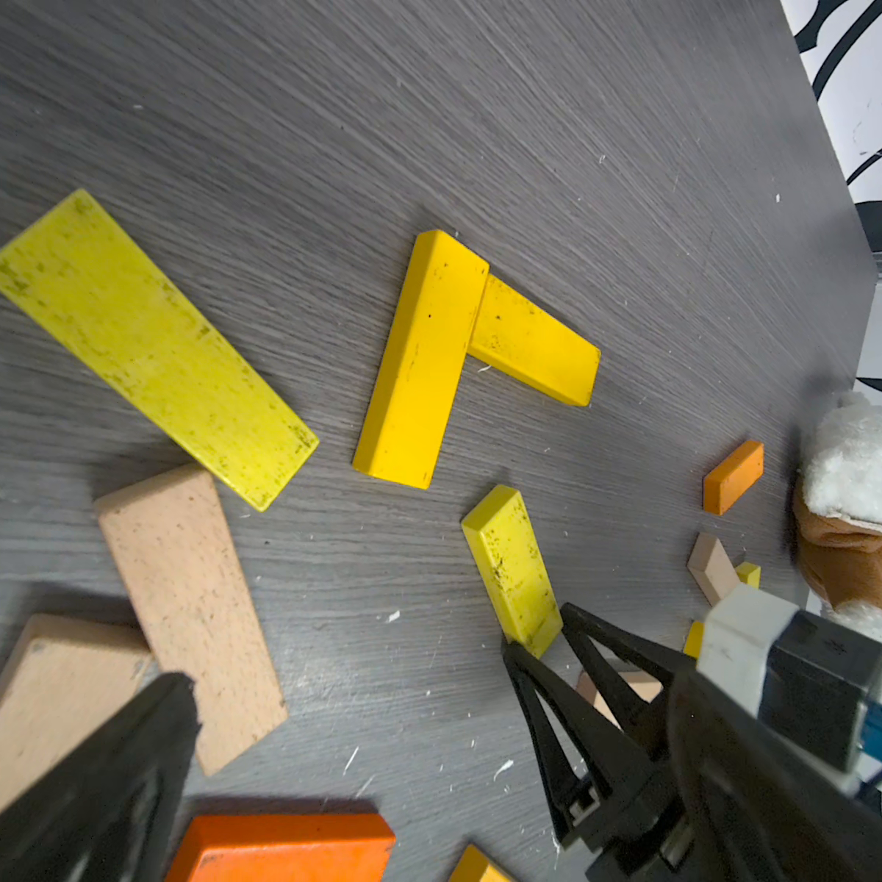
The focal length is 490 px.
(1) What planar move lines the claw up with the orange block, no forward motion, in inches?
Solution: 1.9 in to the left / 4.6 in down.
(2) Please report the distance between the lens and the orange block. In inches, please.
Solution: Around 6.9 in.
